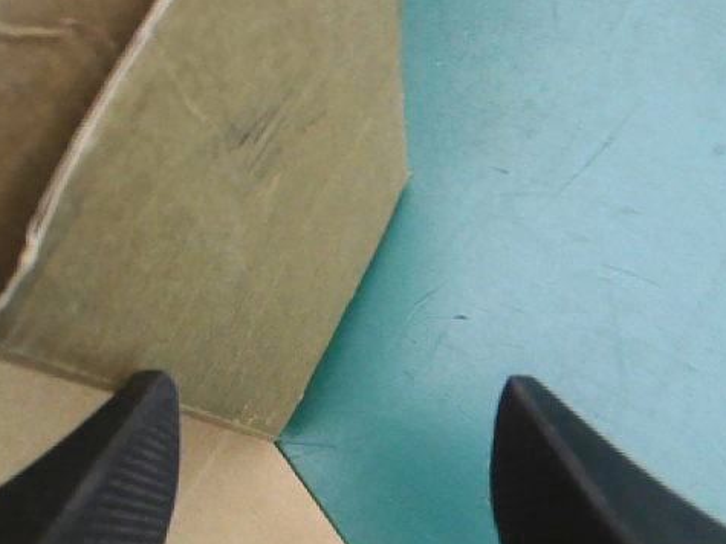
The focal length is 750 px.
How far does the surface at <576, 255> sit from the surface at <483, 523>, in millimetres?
95 millimeters
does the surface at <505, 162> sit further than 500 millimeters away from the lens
No
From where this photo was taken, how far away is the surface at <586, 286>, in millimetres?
264 millimeters
